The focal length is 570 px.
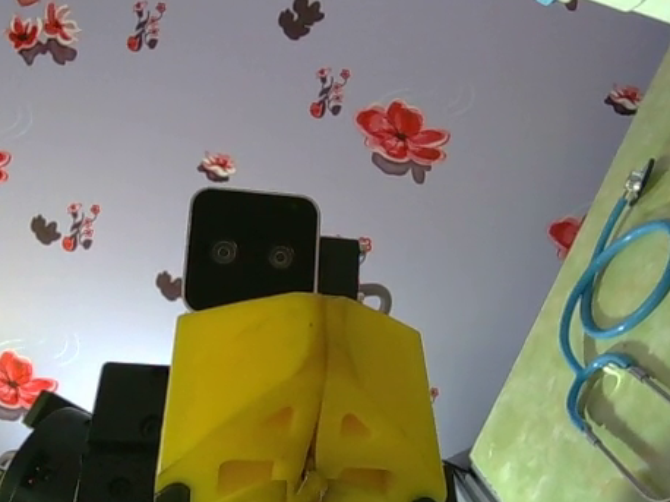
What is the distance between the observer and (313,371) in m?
0.082

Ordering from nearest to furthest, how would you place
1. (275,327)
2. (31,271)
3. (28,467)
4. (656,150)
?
1. (275,327)
2. (28,467)
3. (656,150)
4. (31,271)

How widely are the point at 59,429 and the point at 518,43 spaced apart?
0.699 metres

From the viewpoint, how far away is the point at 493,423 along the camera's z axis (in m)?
0.632

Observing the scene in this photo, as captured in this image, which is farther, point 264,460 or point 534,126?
point 534,126

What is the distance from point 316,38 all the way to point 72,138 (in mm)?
338

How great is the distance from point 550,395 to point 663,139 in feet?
0.870

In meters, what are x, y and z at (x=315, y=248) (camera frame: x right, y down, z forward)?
(-0.007, -0.001, 0.187)

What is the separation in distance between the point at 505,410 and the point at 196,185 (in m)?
0.456

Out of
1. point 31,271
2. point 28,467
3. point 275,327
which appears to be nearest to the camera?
point 275,327

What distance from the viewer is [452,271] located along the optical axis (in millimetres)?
728

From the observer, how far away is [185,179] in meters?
0.725

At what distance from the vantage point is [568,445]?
475mm

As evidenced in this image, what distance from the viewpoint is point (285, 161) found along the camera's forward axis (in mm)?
728

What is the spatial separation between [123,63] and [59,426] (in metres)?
0.620

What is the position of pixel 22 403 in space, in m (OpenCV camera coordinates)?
(-0.417, 0.203, 0.719)

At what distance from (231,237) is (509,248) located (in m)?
0.603

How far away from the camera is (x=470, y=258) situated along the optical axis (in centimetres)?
72.8

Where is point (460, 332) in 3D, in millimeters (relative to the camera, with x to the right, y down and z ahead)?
(157, 104, 726)

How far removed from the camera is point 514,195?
28.78 inches

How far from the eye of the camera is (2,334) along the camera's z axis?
72.3 cm

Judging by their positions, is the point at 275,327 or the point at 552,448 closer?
the point at 275,327
